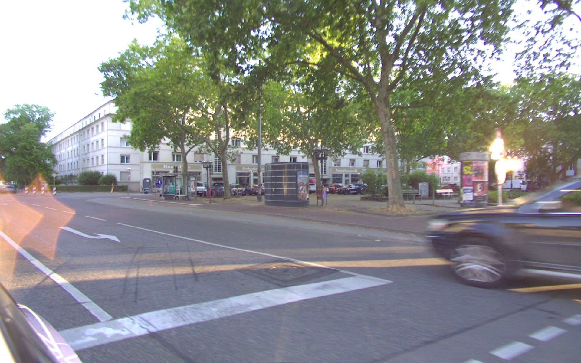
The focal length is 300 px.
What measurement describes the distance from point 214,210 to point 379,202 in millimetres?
12348

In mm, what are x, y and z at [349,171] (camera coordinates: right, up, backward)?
(13478, 1792, -64626)

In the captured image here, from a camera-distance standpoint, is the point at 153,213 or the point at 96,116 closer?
the point at 153,213

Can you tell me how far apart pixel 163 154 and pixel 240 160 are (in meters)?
13.0

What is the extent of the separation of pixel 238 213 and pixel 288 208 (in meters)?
3.10

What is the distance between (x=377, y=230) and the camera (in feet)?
35.9

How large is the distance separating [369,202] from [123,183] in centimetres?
4792

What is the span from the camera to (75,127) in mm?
74934

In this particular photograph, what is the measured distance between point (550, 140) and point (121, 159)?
230 feet

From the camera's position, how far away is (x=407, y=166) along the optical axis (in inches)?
977

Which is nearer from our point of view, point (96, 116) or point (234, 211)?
point (234, 211)

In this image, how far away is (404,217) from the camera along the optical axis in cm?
1345

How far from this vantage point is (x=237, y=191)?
112ft

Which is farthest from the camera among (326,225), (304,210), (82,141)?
(82,141)

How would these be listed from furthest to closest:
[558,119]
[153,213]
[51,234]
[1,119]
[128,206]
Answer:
[1,119]
[558,119]
[128,206]
[153,213]
[51,234]

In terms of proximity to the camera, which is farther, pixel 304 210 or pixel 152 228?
pixel 304 210

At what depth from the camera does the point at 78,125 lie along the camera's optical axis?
7263 centimetres

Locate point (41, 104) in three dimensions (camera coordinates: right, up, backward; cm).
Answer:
(-4986, 1503, -6154)

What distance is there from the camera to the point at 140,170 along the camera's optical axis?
47765 mm

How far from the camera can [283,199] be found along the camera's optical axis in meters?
18.3

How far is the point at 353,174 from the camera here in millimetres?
65208

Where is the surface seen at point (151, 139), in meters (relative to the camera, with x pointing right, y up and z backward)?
(-14.45, 4.31, -32.52)

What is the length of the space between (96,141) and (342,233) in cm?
6314
